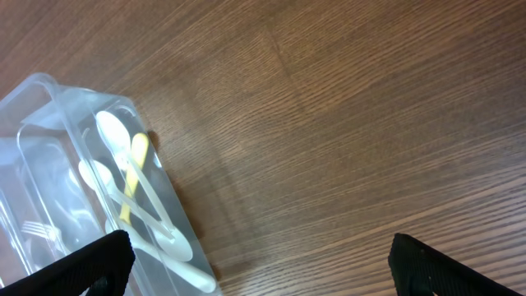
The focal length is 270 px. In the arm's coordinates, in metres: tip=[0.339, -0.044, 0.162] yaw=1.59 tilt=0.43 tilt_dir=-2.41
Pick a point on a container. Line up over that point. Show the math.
Container: pixel (50, 136)
Where the gripper would land: (312, 165)
Offset right in the image ≈ -0.352 m
Offset up in the image ≈ 0.019 m
Image right, in the arm's axes = (cos(yaw), sin(yaw)) = (cos(1.59), sin(1.59)) = (-0.019, 1.000)
Image up, in the arm's axes = (-sin(yaw), cos(yaw)) = (-1.000, -0.019)
Move = offset right × image right + offset up × image up = -0.352 × (-0.019, 1.000) + 0.019 × (-1.000, -0.019) = (-0.012, -0.352) m
Target = tip + move = (0.339, -0.044) + (-0.012, -0.352) = (0.327, -0.396) m
Length of the move = √((-0.012)² + (-0.352)²) = 0.352 m
Lined up before moving (within 0.02 m)? 0.352 ≥ 0.02, so no
